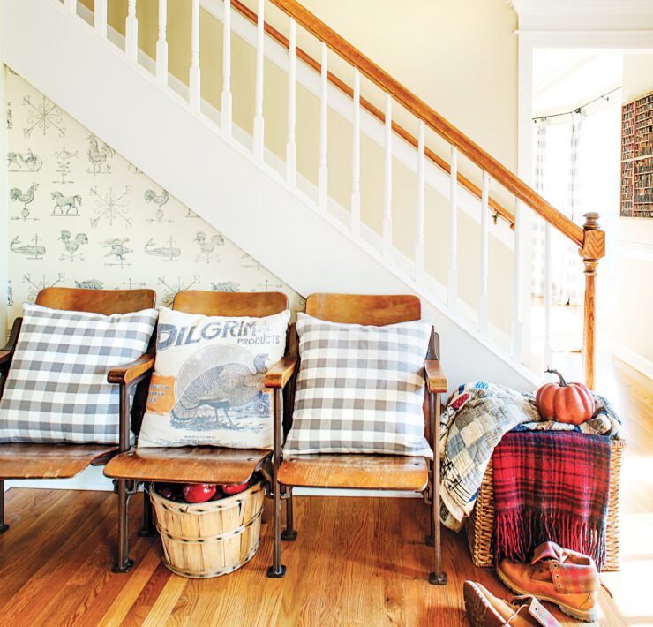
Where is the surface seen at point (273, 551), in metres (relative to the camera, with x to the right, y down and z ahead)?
(-0.17, 0.79, 2.28)

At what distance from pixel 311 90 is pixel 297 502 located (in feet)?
7.58

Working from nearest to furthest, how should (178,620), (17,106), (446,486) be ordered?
1. (178,620)
2. (446,486)
3. (17,106)

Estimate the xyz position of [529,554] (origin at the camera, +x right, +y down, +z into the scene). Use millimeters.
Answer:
(680, 804, 2305)

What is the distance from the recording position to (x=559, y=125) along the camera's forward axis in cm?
882

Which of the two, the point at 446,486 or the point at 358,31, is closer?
the point at 446,486

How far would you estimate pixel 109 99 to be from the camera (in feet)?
9.02

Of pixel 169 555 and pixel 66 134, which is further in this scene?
pixel 66 134

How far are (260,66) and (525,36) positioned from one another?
6.77 feet

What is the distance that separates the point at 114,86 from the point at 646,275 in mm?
4216

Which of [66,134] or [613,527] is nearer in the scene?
[613,527]

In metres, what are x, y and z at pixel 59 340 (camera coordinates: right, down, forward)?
(-0.99, 0.10, 2.56)

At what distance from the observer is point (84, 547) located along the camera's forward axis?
8.10ft

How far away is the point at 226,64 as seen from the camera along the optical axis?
8.84ft

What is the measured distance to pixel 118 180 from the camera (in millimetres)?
2830

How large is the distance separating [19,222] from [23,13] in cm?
83

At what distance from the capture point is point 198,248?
284 cm

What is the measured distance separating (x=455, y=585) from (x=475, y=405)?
24.2 inches

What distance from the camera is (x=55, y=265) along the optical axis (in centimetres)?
290

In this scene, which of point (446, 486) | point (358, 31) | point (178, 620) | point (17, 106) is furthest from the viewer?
point (358, 31)

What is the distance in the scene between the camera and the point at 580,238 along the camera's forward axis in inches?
104

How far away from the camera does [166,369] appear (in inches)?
99.2

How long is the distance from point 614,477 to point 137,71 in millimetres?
2319
